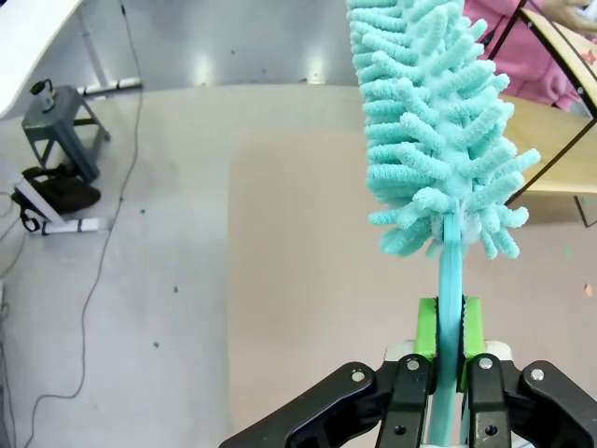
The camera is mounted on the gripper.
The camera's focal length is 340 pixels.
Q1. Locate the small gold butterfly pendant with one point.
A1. no small gold butterfly pendant in view

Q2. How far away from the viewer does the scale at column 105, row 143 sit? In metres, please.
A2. not in view

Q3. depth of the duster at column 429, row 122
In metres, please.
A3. about 0.138 m

